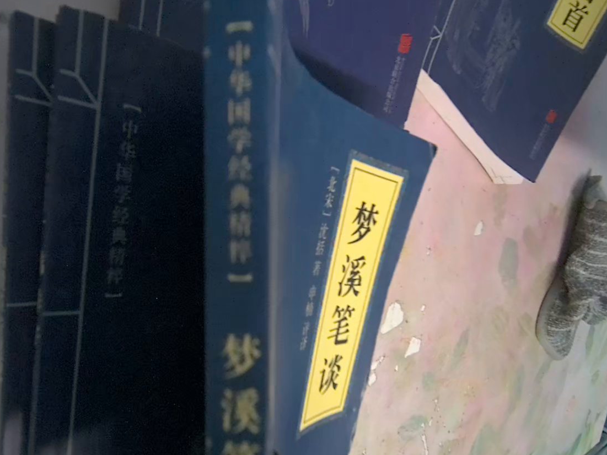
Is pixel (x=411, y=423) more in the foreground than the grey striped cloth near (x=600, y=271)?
yes
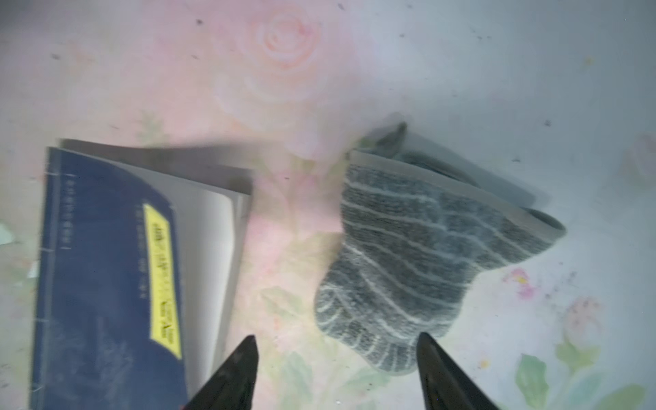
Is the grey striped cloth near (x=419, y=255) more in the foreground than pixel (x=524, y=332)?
yes
